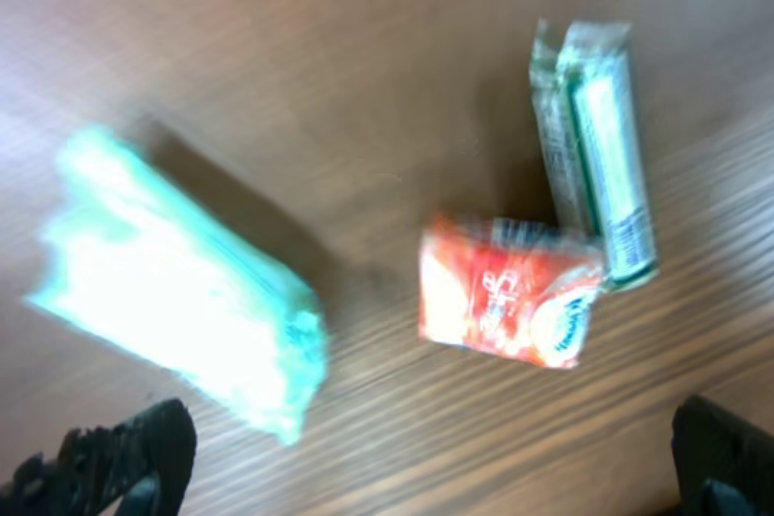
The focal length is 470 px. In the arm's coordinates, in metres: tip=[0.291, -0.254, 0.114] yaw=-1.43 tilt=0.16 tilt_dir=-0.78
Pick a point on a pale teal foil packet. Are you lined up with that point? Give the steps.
Pale teal foil packet: at (162, 284)
Going straight down, the gripper lands at: (398, 237)
Gap right in the picture ≈ -0.086 m
Gap up in the picture ≈ -0.001 m
Picture right, in the arm's axes = (cos(yaw), sin(yaw)) = (cos(-1.43), sin(-1.43)) = (0.140, -0.990)
Picture up, in the arm's axes = (-sin(yaw), cos(yaw)) = (0.990, 0.140)
Move = gap right × picture right + gap up × picture up = -0.086 × (0.140, -0.990) + (-0.001) × (0.990, 0.140) = (-0.013, 0.085) m
Goal = tip + move = (0.291, -0.254) + (-0.013, 0.085) = (0.278, -0.169) m
Distance to move = √((-0.013)² + 0.085²) = 0.086 m
Lined up (within 0.02 m)? 0.086 ≥ 0.02, so no
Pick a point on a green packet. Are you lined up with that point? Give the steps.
Green packet: at (579, 63)
Going straight down, the gripper lands at: (398, 237)
Gap right in the picture ≈ 0.063 m
Gap up in the picture ≈ 0.073 m
Picture right, in the arm's axes = (cos(yaw), sin(yaw)) = (cos(-1.43), sin(-1.43)) = (0.140, -0.990)
Picture up, in the arm's axes = (-sin(yaw), cos(yaw)) = (0.990, 0.140)
Move = gap right × picture right + gap up × picture up = 0.063 × (0.140, -0.990) + 0.073 × (0.990, 0.140) = (0.081, -0.052) m
Goal = tip + move = (0.291, -0.254) + (0.081, -0.052) = (0.372, -0.306) m
Distance to move = √(0.081² + (-0.052)²) = 0.096 m
Lined up (within 0.02 m)? 0.096 ≥ 0.02, so no
